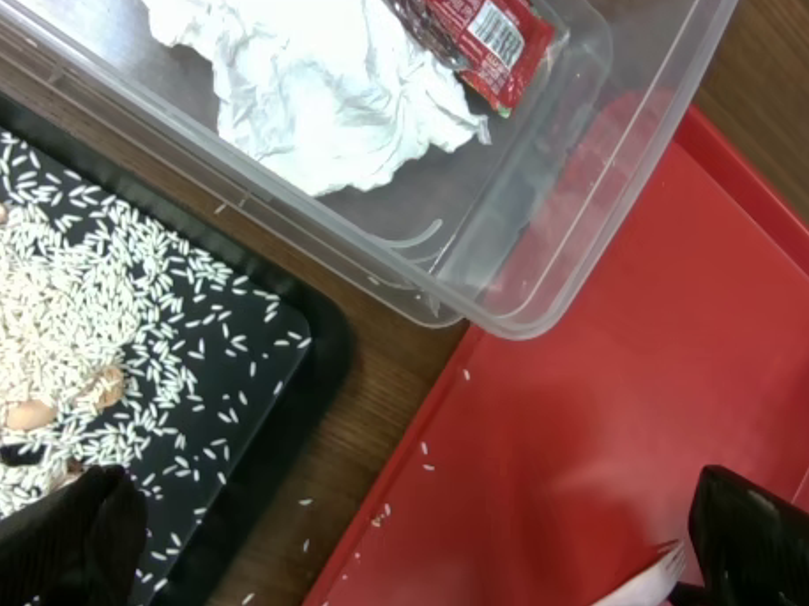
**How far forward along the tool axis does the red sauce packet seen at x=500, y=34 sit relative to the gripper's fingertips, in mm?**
about 227 mm

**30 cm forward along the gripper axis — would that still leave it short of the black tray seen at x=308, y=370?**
nope

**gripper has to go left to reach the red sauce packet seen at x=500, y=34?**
nope

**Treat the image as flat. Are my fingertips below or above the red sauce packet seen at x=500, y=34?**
below

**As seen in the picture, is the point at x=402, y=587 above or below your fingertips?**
below

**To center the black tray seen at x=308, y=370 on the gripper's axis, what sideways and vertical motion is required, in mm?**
left: 50 mm; down: 77 mm

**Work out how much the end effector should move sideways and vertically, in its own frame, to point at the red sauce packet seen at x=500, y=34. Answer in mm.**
right: 40 mm; up: 63 mm

